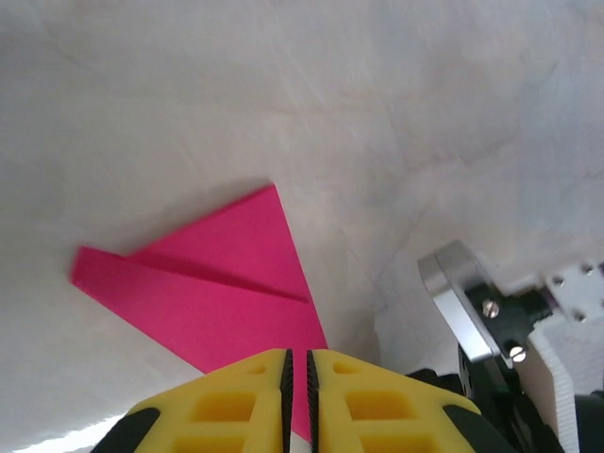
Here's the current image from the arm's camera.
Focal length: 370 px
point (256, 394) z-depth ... 6.8cm
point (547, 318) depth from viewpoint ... 13.3cm
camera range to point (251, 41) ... 14.9cm
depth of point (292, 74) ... 16.2cm
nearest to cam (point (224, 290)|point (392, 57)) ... point (224, 290)
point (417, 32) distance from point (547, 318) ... 16.7cm
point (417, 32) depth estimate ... 21.2cm
